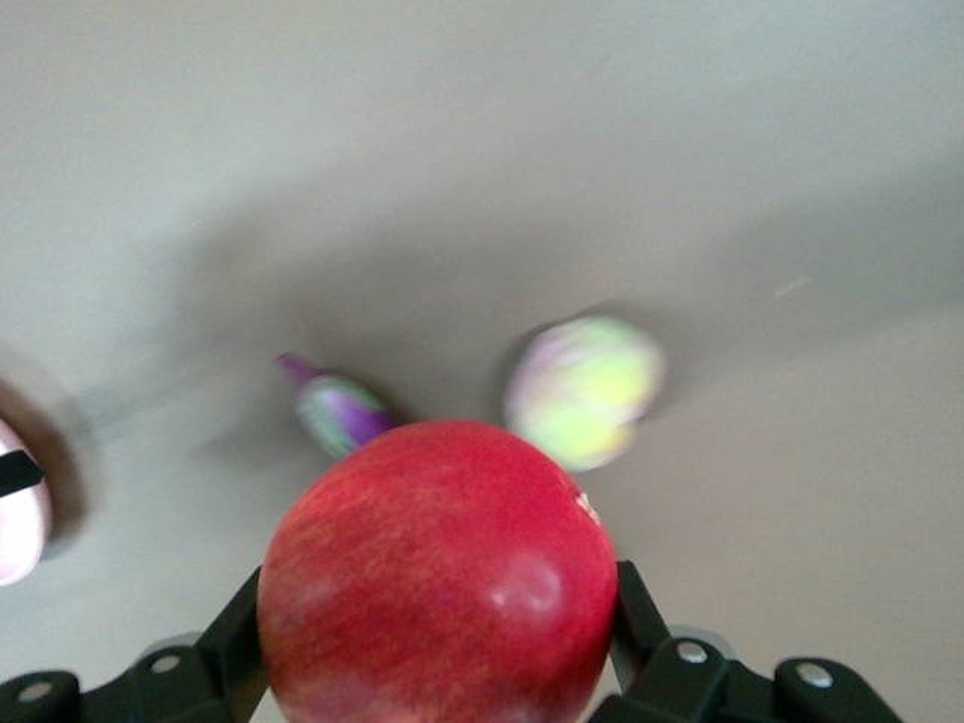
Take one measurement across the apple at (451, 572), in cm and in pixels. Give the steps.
True span ~ 7.5 cm
Endpoints: (261, 572), (615, 572)
Apparent span = 615 - 261 = 354 px
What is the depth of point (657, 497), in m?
0.370
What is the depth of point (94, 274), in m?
0.385
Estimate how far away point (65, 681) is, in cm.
10.0
